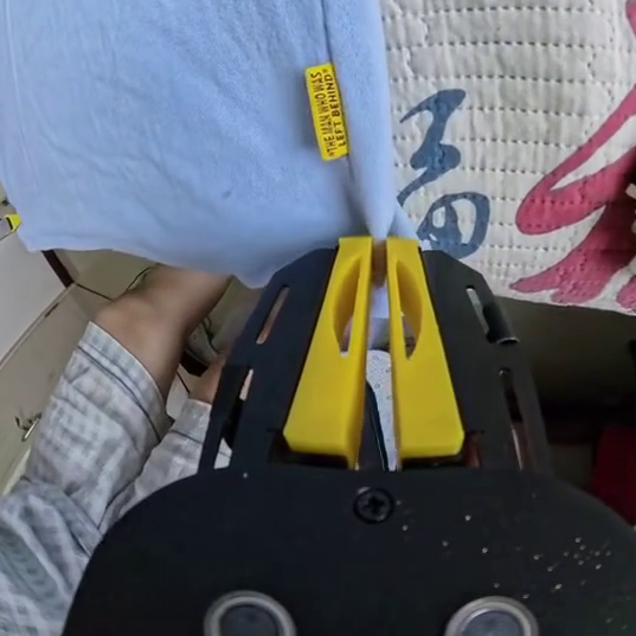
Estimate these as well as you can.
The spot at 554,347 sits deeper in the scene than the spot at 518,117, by ninety centimetres.
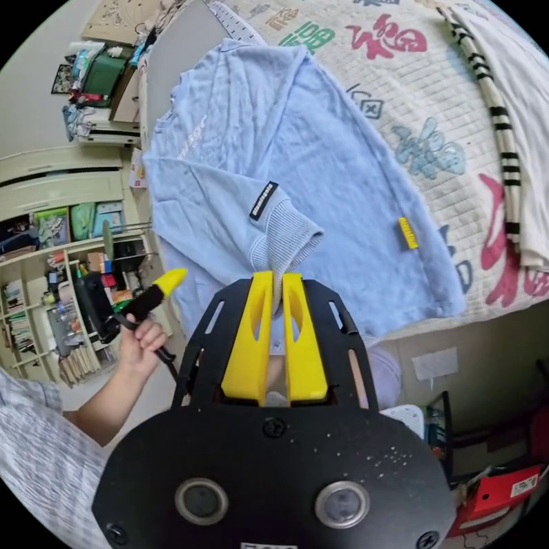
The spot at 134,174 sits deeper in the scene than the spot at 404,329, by one hundred forty-five centimetres.
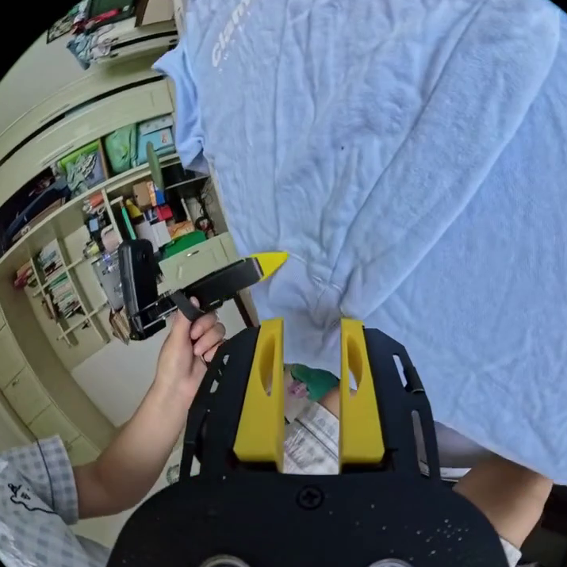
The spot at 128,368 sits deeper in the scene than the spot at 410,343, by two hundred twenty-nine centimetres.
